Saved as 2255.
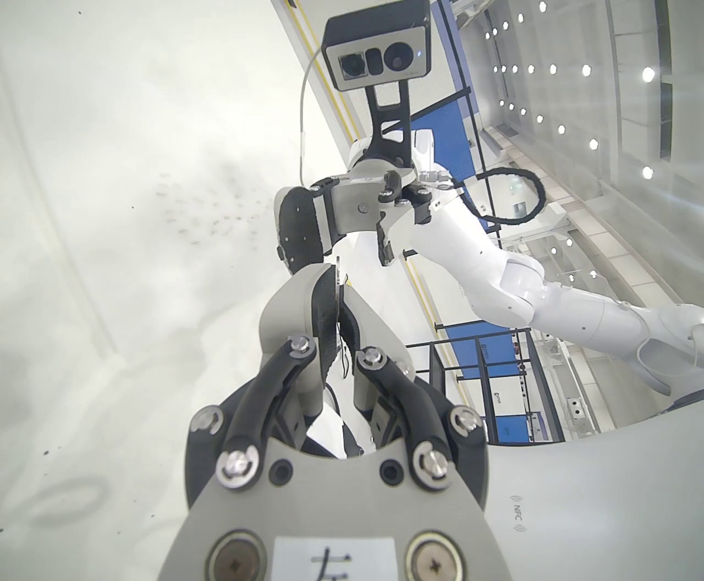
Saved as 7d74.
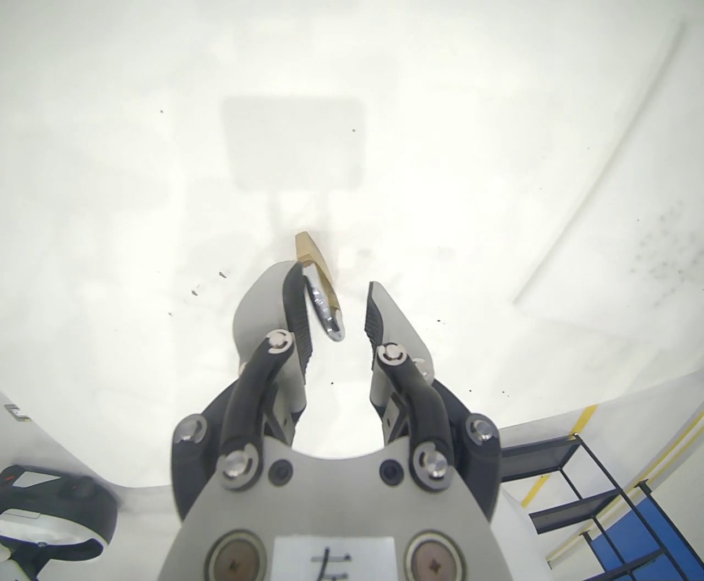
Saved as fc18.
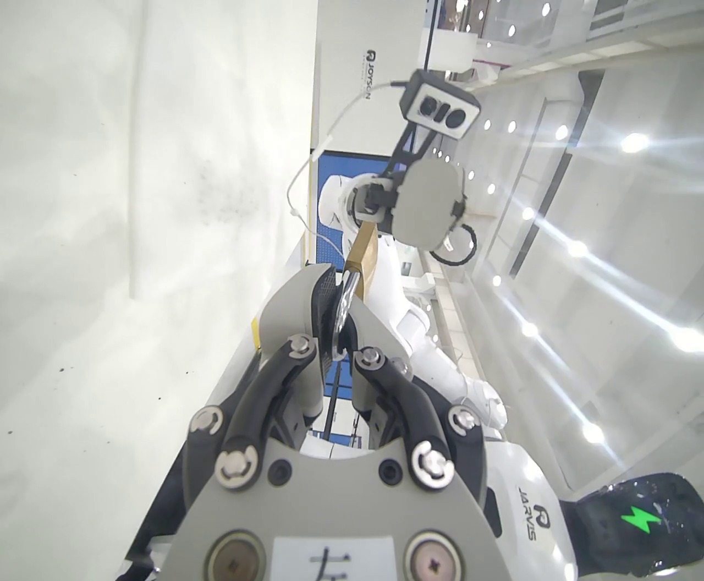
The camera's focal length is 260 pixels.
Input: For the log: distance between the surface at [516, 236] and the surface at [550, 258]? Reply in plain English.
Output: The segment joining the surface at [516, 236] and the surface at [550, 258] has a length of 1258 mm.
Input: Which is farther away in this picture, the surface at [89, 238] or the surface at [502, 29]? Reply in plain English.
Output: Of the two, the surface at [89, 238] and the surface at [502, 29], the farther is the surface at [502, 29].
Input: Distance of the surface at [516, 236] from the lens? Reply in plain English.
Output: The camera is separated from the surface at [516, 236] by 8340 mm.
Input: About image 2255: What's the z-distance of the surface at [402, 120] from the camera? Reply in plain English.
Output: The distance from the camera to the surface at [402, 120] is 225 mm.
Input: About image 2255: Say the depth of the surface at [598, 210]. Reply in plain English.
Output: In camera coordinates, the surface at [598, 210] has a depth of 5655 mm.
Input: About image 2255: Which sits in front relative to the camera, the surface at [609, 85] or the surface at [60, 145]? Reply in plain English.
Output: For the surface at [609, 85] versus the surface at [60, 145], closer to the camera is the surface at [60, 145].
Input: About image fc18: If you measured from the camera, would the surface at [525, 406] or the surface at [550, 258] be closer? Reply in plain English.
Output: Depth-wise, of the surface at [525, 406] and the surface at [550, 258], the nearer is the surface at [525, 406].
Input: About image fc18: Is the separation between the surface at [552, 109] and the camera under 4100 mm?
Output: nope
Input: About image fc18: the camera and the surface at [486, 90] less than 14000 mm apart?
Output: yep
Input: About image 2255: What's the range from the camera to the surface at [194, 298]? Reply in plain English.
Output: From where the picture was taken, the surface at [194, 298] is about 215 mm away.
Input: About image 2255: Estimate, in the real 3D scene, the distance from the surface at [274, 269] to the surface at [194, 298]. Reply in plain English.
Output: Going straight from the surface at [274, 269] to the surface at [194, 298] covers 109 mm.
